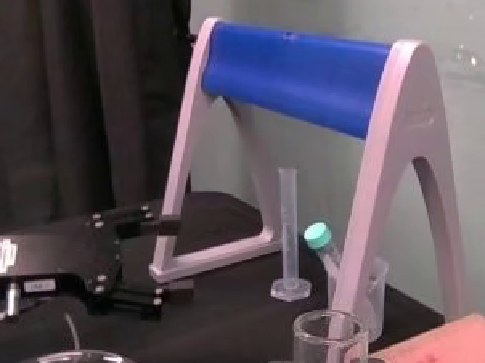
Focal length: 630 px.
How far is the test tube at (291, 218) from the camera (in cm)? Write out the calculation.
Real size ≈ 13.8 cm
Edge pixels: (291, 167), (291, 301)
Size in the image = 301 − 167 = 134 px
Distance from the camera = focal length × real size / size in the image = 630 × 13.8 / 134 = 64.9 cm
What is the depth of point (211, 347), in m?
0.56
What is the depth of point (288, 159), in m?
1.29
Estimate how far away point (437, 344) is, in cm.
46.6
